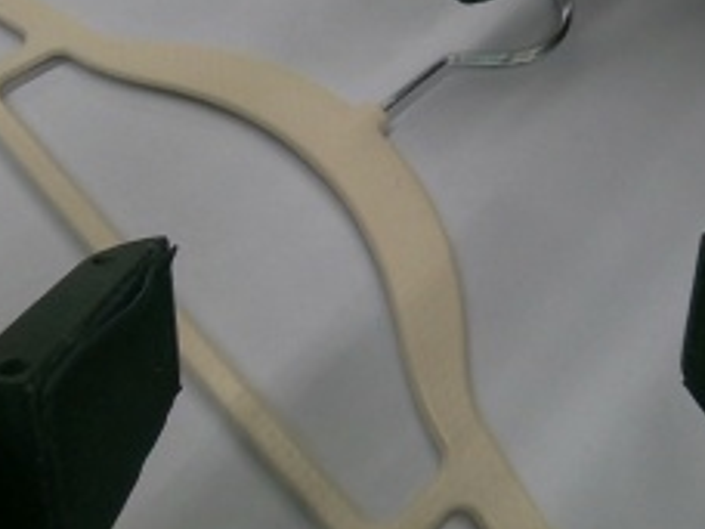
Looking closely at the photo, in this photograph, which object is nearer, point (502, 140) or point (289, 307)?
point (289, 307)

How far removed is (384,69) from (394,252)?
57mm

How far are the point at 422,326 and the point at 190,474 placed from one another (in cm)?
5.6

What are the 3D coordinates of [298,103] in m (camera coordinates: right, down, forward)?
(-0.014, -0.042, 0.174)

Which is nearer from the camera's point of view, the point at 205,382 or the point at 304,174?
the point at 205,382

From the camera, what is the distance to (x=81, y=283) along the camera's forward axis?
80mm

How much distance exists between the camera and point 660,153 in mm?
174

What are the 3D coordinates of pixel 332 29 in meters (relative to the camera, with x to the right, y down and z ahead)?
(-0.006, -0.067, 0.188)

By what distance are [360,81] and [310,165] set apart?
3.1cm

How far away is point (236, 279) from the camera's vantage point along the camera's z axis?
0.153m

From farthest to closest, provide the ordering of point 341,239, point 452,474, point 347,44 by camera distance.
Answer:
point 347,44
point 341,239
point 452,474

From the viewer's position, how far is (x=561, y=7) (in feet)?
0.642

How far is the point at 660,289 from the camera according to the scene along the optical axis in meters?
0.156

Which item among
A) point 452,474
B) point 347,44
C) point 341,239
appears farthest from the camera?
point 347,44

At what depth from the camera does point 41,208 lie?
0.158 meters

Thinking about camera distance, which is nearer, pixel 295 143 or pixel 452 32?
pixel 295 143

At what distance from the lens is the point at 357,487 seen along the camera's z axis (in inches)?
5.27

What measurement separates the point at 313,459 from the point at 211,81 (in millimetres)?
99

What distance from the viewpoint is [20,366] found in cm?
6.6

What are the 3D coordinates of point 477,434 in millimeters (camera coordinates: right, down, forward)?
(26, 35, 139)

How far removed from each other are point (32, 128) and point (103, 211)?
0.032 metres

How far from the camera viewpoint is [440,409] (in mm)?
140

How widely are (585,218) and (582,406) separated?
4.7 centimetres
